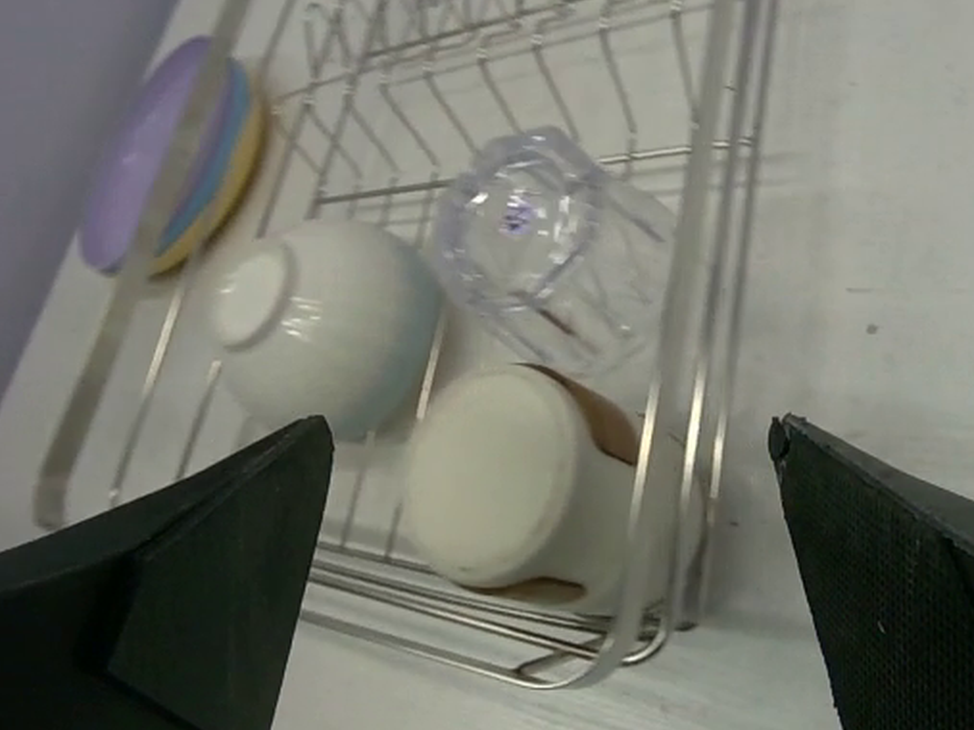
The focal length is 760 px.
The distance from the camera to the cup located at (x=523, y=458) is 21 centimetres.
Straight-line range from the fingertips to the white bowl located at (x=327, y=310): 21 centimetres.
